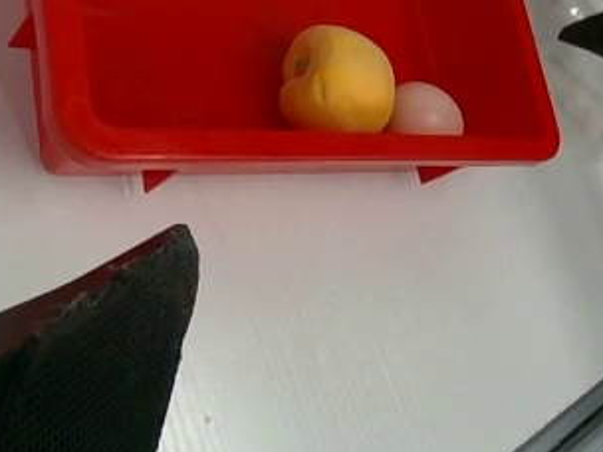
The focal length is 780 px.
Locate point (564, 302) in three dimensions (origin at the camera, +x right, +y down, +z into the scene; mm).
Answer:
(183, 54, 525)

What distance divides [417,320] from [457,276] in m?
0.044

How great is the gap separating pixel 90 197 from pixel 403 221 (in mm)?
183

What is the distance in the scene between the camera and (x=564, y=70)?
0.595m

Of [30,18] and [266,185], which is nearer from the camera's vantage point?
[30,18]

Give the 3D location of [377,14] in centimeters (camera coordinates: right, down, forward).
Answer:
(4.9, -13.7, 48.7)

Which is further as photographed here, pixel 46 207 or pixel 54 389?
pixel 46 207

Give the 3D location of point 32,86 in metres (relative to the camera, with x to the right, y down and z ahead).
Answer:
(-0.117, -0.063, 0.356)

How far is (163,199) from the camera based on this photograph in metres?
0.378

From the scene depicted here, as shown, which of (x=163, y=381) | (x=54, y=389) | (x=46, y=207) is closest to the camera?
(x=54, y=389)

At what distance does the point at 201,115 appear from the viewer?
0.396 metres

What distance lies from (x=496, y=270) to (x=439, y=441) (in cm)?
11.8

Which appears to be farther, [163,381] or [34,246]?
[34,246]

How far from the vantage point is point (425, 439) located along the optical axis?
1.411 feet

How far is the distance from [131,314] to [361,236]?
322mm

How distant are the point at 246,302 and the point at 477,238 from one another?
6.82 inches

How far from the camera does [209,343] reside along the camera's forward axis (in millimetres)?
374

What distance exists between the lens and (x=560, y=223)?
0.542m

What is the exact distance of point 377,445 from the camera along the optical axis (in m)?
0.412

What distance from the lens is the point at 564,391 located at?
1.649ft

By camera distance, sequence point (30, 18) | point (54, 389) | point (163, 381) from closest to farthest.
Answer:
point (54, 389) < point (163, 381) < point (30, 18)

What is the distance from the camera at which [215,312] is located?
1.242ft
